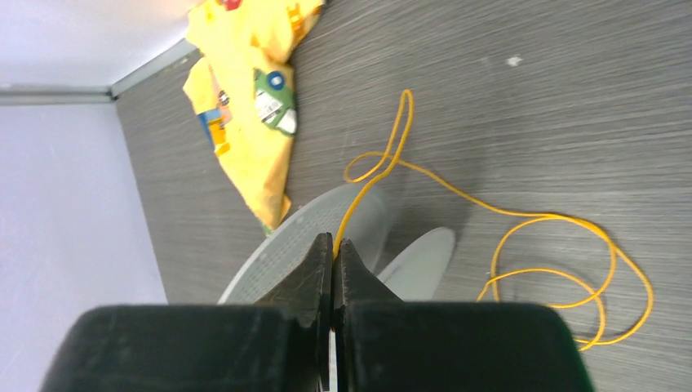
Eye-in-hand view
1. Could you estimate how far the spot at pixel (x=467, y=364) is from the camera in meters?
Around 0.031 metres.
2. Check whether the spot at pixel (x=53, y=112) lies at a greater depth than the spot at pixel (x=646, y=313). (yes/no)
Yes.
3. Which one's nearer, the spot at pixel (x=486, y=156) or the spot at pixel (x=64, y=203)?
The spot at pixel (x=486, y=156).
4. Not the pixel distance, the real one: how far is the spot at pixel (x=182, y=250) from the spot at pixel (x=317, y=71) in meters?
Around 0.454 metres.
5. am i right that the spot at pixel (x=317, y=71) is further from camera than the spot at pixel (x=182, y=250)
(yes/no)
No.
6. Not the pixel distance, the real one: how far is the spot at pixel (x=467, y=364) from the spot at pixel (x=646, y=313) in meters?
Around 0.278 metres.
